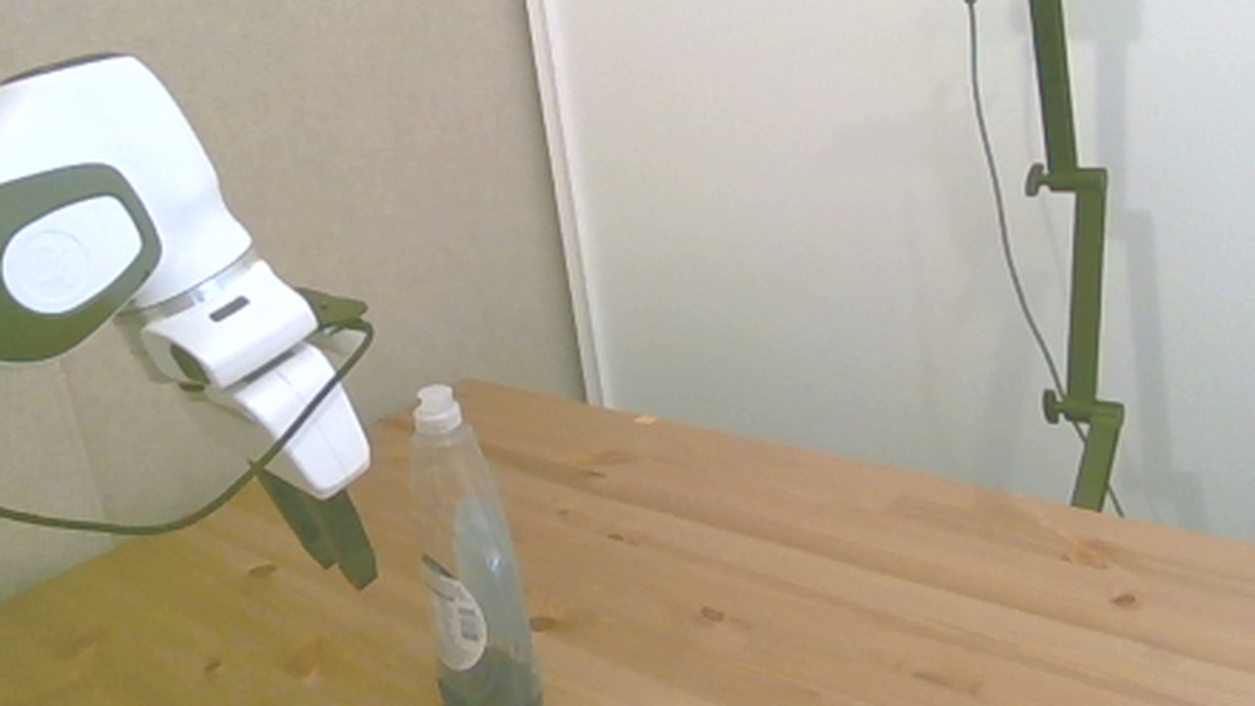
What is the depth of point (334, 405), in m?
0.597
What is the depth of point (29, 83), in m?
0.556
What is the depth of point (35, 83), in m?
0.555
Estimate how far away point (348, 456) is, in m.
0.601
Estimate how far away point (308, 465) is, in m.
0.588
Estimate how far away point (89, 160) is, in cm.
55.1
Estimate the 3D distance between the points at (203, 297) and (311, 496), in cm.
13.1
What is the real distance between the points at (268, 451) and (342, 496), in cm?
5.3
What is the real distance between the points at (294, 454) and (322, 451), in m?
0.015
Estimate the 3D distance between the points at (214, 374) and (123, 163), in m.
0.117
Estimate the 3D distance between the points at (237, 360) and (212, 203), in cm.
9.6
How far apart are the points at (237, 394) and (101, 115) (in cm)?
15.8
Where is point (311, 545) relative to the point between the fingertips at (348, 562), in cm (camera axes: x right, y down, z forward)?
-2.9, -0.6, 1.9
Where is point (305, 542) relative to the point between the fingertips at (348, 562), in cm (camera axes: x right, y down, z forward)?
-3.2, -0.8, 1.7
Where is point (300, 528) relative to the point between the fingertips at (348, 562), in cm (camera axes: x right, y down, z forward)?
-3.5, -1.9, 1.4
